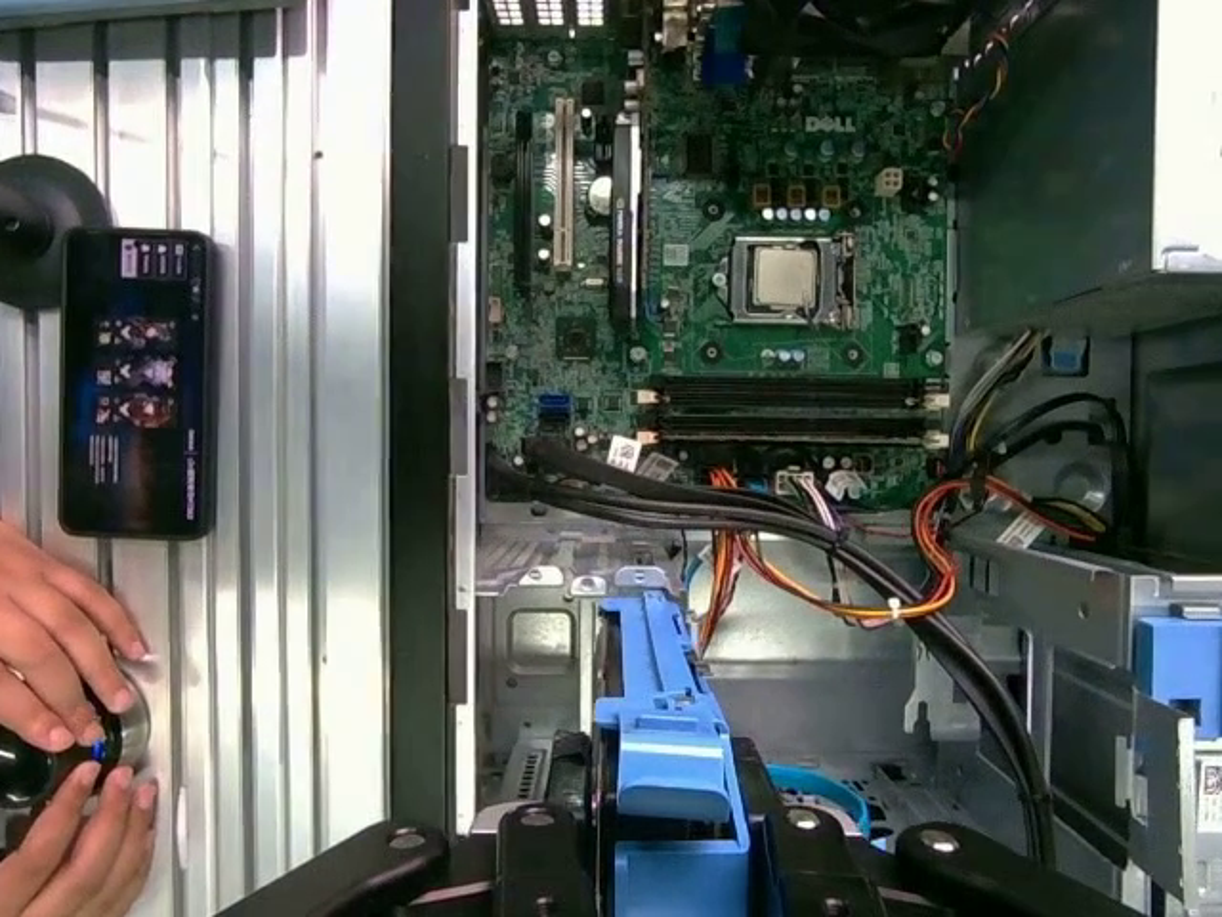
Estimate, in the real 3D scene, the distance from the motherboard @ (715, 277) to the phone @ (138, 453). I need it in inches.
12.7 inches

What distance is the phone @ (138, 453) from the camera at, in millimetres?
403 millimetres

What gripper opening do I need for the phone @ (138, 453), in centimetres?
8.0 centimetres

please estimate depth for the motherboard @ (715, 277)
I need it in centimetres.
39.2 centimetres

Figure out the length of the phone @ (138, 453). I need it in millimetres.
165 millimetres

